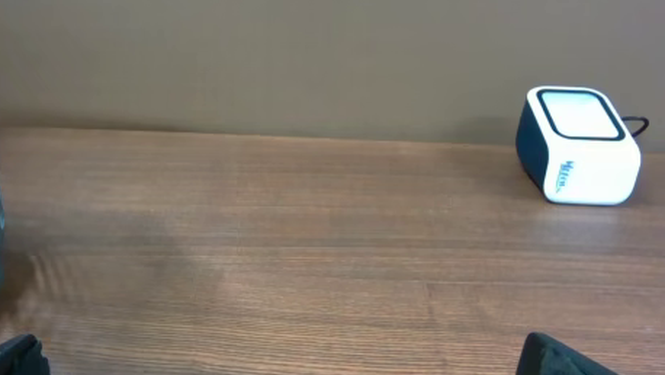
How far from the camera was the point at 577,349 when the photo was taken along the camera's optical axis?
334 mm

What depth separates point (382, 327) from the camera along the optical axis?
336 mm

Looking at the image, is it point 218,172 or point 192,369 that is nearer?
point 192,369

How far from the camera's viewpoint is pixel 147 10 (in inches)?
21.70

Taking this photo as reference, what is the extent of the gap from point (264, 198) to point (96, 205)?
0.17 m

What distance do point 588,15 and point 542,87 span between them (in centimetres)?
10.6

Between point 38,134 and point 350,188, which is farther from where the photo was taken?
point 38,134

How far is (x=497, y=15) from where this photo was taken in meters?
0.56

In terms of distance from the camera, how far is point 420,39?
1.892ft

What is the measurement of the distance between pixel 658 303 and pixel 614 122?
0.677 ft

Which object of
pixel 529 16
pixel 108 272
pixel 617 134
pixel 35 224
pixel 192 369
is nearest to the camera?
pixel 192 369

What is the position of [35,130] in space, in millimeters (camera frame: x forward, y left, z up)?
(594, 399, 77)

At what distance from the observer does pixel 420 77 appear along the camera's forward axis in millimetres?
599

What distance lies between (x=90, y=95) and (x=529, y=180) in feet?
1.82

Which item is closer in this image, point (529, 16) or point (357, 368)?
point (357, 368)

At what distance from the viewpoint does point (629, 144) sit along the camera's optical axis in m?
0.49

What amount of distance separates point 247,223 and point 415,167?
0.714 feet

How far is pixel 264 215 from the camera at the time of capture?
1.480 feet

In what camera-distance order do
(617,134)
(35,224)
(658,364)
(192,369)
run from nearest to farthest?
1. (192,369)
2. (658,364)
3. (35,224)
4. (617,134)

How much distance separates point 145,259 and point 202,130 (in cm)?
28.2

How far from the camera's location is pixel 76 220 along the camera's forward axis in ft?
1.39

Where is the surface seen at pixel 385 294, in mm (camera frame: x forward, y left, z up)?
(366, -39, -82)

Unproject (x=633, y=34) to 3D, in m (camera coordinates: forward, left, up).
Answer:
(0.578, -0.344, 0.176)
